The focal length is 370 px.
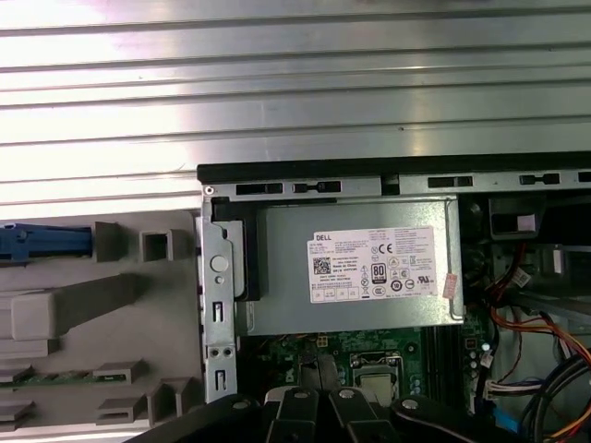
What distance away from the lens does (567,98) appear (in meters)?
0.389

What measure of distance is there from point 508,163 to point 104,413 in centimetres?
40.2

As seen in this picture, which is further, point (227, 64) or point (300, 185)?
point (227, 64)

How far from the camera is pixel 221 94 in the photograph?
381mm

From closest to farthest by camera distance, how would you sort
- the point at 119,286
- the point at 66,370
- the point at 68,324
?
the point at 68,324 → the point at 119,286 → the point at 66,370

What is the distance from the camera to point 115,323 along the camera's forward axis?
365 mm

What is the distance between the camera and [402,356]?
356 mm

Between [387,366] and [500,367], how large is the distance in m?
0.109

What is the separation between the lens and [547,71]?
38.9 cm

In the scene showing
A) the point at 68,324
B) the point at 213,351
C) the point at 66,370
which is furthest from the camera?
the point at 66,370

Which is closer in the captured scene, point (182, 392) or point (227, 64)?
point (182, 392)

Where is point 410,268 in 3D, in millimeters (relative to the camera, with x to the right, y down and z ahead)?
(69, 25, 220)

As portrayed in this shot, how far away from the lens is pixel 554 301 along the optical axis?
0.302m

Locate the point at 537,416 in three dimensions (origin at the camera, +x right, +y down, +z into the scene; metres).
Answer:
(0.201, 0.158, 0.300)

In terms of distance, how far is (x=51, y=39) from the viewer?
379mm

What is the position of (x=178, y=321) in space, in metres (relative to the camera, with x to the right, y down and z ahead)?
(-0.118, 0.097, 0.368)

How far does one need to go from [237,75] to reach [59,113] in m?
0.190

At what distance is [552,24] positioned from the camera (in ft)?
1.282

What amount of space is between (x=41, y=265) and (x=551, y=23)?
1.945 ft

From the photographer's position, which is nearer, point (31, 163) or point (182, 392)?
point (182, 392)

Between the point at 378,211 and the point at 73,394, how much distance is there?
0.353 metres

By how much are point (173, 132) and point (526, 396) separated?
1.413 ft

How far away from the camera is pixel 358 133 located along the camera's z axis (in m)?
0.384
